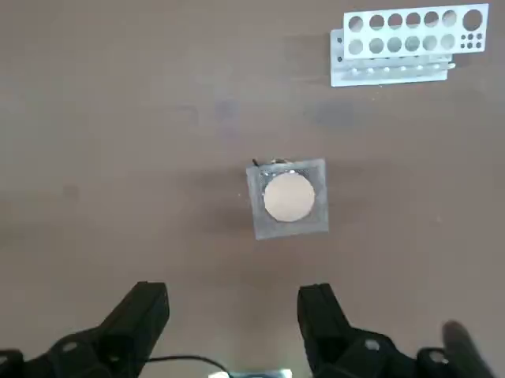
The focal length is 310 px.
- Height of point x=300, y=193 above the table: 13cm
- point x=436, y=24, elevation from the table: 10cm
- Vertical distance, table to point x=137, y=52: 0cm
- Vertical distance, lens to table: 62cm
